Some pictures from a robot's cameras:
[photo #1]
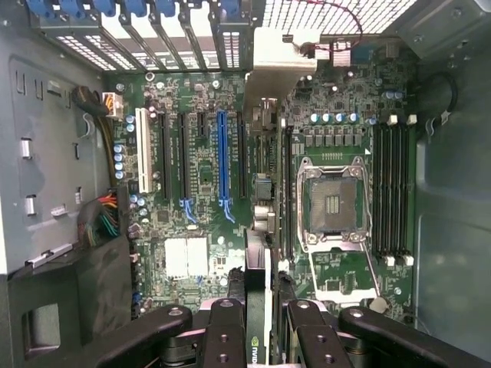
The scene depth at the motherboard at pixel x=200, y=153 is 319 millimetres.
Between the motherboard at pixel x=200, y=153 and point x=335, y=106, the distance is 151 millimetres.
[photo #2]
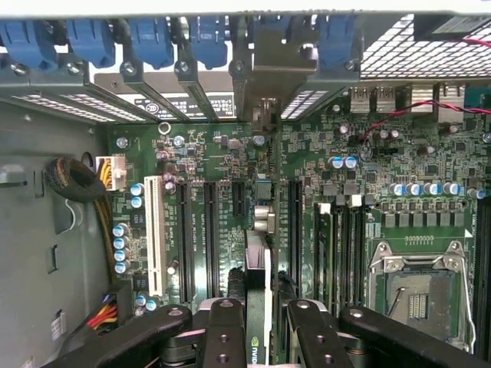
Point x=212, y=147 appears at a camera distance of 221 millimetres.
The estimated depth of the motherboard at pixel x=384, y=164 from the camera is 223 millimetres.
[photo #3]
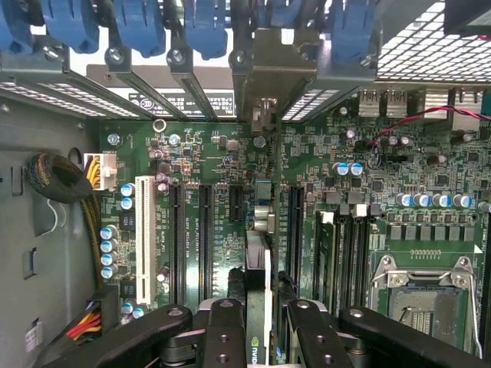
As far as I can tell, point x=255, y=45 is 97 millimetres from the camera.
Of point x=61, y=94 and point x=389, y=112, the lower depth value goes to point x=61, y=94.
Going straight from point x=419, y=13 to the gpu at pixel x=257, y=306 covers 130 millimetres.
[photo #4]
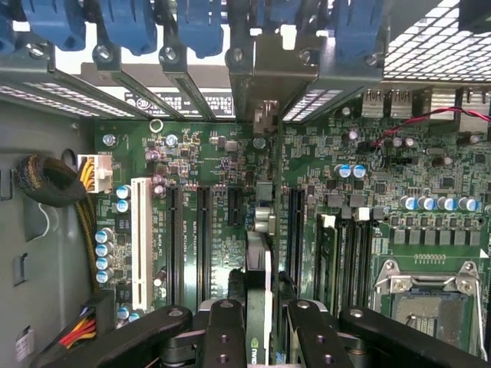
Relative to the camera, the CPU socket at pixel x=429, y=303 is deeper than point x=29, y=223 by 57 millimetres.
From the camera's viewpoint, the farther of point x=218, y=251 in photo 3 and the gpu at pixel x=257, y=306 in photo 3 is point x=218, y=251 in photo 3.
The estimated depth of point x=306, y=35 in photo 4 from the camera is 89 millimetres.
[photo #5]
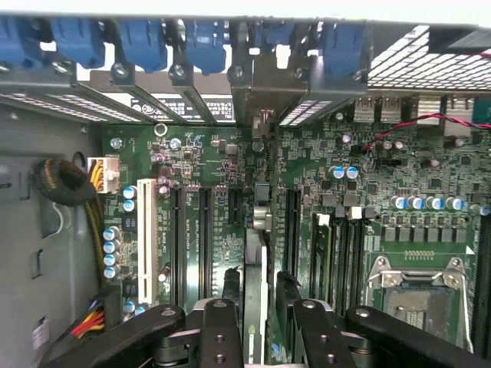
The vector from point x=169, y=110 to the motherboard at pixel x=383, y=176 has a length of 154 millimetres.
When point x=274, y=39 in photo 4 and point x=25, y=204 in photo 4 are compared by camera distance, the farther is point x=25, y=204 in photo 4.
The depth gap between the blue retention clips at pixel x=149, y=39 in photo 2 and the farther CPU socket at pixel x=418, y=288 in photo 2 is 133 millimetres.
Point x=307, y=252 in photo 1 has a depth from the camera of 328 millimetres.
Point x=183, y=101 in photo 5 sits 139 millimetres from the camera.
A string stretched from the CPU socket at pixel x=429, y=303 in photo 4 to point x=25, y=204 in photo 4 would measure 257 millimetres.
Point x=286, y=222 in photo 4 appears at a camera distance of 204 millimetres.
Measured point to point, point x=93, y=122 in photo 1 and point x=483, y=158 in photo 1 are 340 millimetres apart.
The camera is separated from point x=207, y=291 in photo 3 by 214 millimetres.
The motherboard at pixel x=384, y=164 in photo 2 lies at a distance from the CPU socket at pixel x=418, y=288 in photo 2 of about 99 millimetres.
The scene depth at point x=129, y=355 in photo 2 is 79 millimetres.
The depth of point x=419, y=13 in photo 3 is 94 millimetres.
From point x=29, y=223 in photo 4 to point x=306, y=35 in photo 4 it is 156 millimetres.
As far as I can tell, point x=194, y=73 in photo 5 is 103 millimetres from the camera.
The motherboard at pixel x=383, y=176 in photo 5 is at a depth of 216 millimetres.
